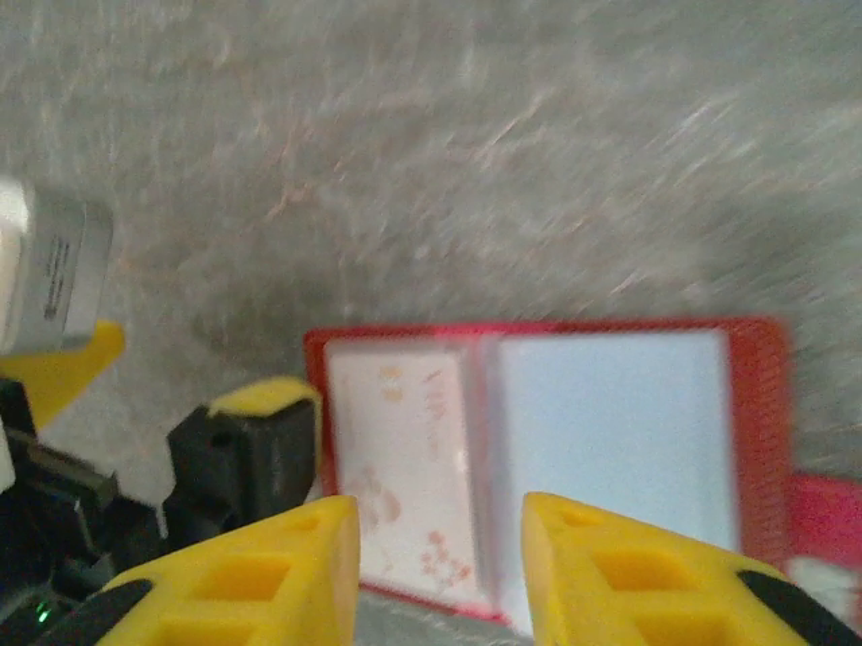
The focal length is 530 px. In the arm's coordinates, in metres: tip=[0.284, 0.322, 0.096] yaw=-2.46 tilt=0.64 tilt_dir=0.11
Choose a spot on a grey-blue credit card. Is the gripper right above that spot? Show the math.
Grey-blue credit card: pixel (620, 446)
Where the gripper would land: (572, 410)
Offset right in the picture ~ 0.014 m
Offset up in the picture ~ -0.009 m
Picture right, in the arm's axes = (cos(yaw), sin(yaw)) = (cos(-2.46), sin(-2.46)) = (-0.777, -0.630)
Picture up, in the arm's axes = (-sin(yaw), cos(yaw)) = (0.630, -0.777)
Move = offset right * picture right + offset up * picture up = 0.014 * (-0.777, -0.630) + (-0.009) * (0.630, -0.777) = (-0.017, -0.002) m
New position = tip + move = (0.284, 0.322) + (-0.017, -0.002) = (0.267, 0.320) m
Distance to move = sqrt((-0.017)**2 + (-0.002)**2) = 0.017 m
Lined up (within 0.02 m)? 0.017 < 0.02, so yes
